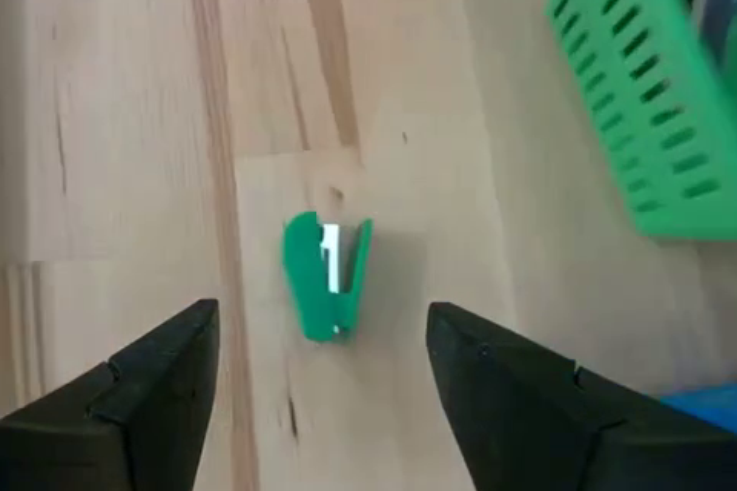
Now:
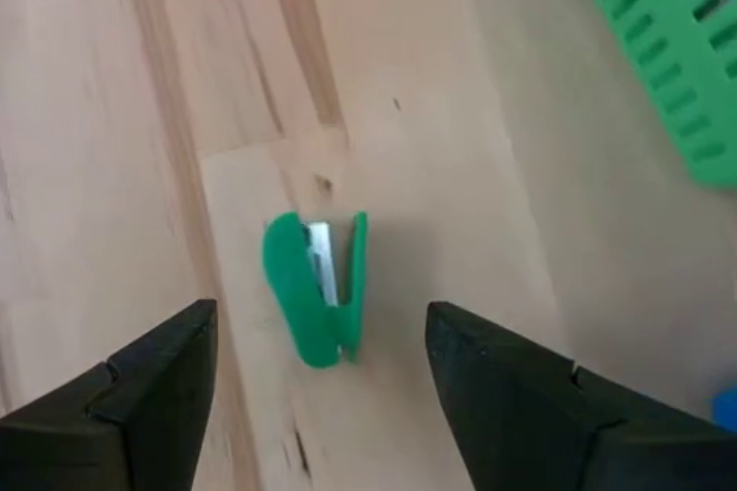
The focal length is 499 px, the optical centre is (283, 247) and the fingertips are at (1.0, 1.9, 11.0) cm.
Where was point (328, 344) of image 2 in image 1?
[327, 324]
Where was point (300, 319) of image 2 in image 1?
[306, 301]
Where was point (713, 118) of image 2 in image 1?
[651, 180]
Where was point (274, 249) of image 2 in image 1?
[292, 240]
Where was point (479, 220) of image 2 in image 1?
[464, 238]
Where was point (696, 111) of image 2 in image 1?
[640, 173]
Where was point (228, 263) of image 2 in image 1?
[248, 249]
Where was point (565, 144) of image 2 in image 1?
[537, 187]
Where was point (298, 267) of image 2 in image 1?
[310, 258]
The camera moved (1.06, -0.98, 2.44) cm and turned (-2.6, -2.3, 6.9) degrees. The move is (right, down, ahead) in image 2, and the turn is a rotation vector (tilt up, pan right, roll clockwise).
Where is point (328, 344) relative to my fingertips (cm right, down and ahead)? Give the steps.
Same point in image 1: (327, 324)
Lens distortion: small
Without the rotation = (327, 324) rotated by (2.6, 2.3, -6.9) degrees = (354, 294)
Shift in y = 294 - 344 = -50 px
Pixels from centre = 294 - 247 = 47 px
Depth = (focal length * move down - pixels from centre * move ahead) / shift = (499 * (-0.98) - 47 * 2.44) / (-50) = (-489.02 - 114.68) / (-50) = -603.7 / (-50) = 12.1 cm
Right of the camera = (x - centre x) * depth / focal length = (328 - 283) * 12.1 / 499 = 1.1 cm
Down from the camera = (y - centre y) * depth / focal length = (344 - 247) * 12.1 / 499 = 2.4 cm
Offset = (right, down, depth) - fingertips = (1.1, 2.4, 12.1) - (1.0, 1.9, 11.0) = (0.1, 0.5, 1.1) cm
Between the fingers? maybe
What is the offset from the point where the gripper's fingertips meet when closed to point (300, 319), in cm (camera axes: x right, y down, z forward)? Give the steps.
Same point in image 1: (306, 301)
Lens distortion: small
Without the rotation = (306, 301) rotated by (2.6, 2.3, -6.9) degrees = (331, 274)
Shift in y = 274 - 319 = -45 px
Pixels from centre = 274 - 247 = 27 px
Depth = (focal length * move down - pixels from centre * move ahead) / shift = (499 * (-0.98) - 27 * 2.44) / (-45) = (-489.02 - 65.88) / (-45) = -554.9 / (-45) = 12.3 cm
Right of the camera = (x - centre x) * depth / focal length = (300 - 283) * 12.3 / 499 = 0.4 cm
Down from the camera = (y - centre y) * depth / focal length = (319 - 247) * 12.3 / 499 = 1.8 cm
Offset = (right, down, depth) - fingertips = (0.4, 1.8, 12.3) - (1.0, 1.9, 11.0) = (-0.6, -0.1, 1.3) cm
Between the fingers? maybe
